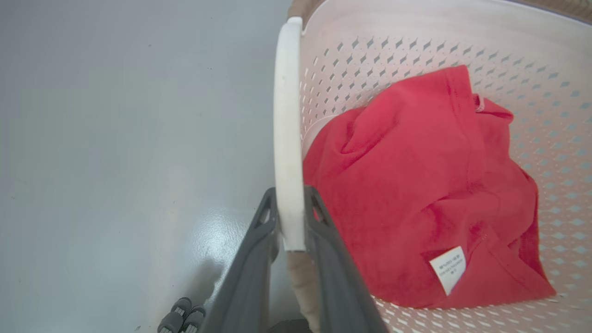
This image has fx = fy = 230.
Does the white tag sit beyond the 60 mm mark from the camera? yes
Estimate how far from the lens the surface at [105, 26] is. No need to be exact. 350 mm
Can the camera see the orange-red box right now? no
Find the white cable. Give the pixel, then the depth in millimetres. no white cable in this image
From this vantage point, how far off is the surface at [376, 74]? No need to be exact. 207 mm
